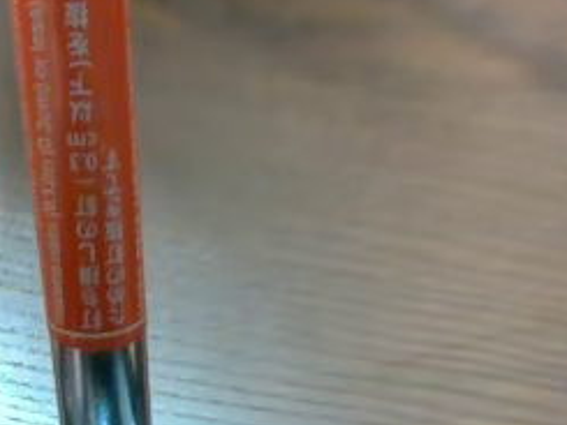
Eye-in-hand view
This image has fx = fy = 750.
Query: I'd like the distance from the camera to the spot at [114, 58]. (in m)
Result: 0.061
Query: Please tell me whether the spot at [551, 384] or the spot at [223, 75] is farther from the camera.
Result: spot at [551, 384]
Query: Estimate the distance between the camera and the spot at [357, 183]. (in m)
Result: 0.198
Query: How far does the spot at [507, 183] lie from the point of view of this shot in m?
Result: 0.208
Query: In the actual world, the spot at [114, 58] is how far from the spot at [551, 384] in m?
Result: 0.188
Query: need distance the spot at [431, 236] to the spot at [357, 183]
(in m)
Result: 0.024
